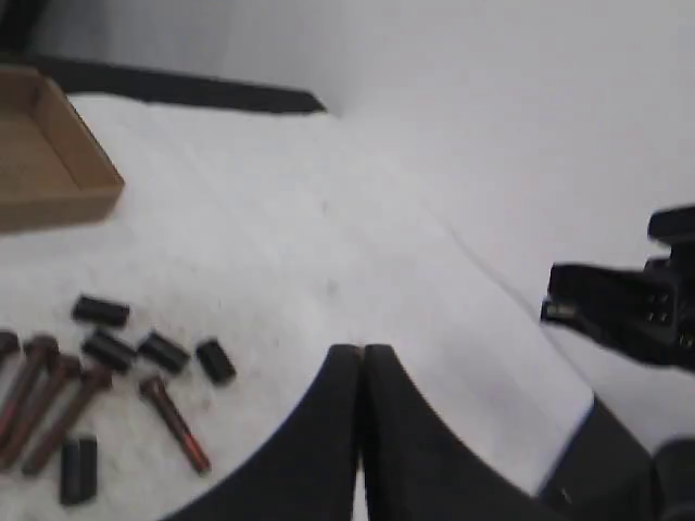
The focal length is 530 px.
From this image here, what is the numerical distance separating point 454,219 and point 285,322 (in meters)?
0.381

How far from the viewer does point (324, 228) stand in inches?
24.73

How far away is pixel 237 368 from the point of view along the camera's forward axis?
0.413 m

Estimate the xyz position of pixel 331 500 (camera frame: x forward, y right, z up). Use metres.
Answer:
(0.063, -0.002, -0.031)

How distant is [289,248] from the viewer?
22.09 inches

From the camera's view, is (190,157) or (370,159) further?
(370,159)

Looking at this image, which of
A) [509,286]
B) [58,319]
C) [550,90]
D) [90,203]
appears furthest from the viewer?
[509,286]

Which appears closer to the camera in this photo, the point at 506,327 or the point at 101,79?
the point at 101,79

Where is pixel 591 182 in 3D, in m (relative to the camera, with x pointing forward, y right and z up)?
(0.654, 0.294, 0.066)

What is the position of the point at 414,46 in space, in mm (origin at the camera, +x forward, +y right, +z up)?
(760, 93, 270)

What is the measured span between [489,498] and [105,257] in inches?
15.92

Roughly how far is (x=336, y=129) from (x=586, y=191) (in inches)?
15.02

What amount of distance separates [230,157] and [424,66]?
0.317 m

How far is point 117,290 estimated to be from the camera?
0.399m

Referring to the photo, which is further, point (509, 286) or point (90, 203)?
point (509, 286)

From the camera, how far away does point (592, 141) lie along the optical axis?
25.28 inches

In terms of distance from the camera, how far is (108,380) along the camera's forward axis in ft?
1.094

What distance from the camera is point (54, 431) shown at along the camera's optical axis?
0.985ft

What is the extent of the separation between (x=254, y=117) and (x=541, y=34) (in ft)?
1.222

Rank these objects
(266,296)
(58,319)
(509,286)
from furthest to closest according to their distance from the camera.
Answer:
(509,286), (266,296), (58,319)

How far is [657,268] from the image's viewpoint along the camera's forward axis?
33.1cm

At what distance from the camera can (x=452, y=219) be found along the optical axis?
782 millimetres

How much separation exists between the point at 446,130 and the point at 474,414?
392 mm
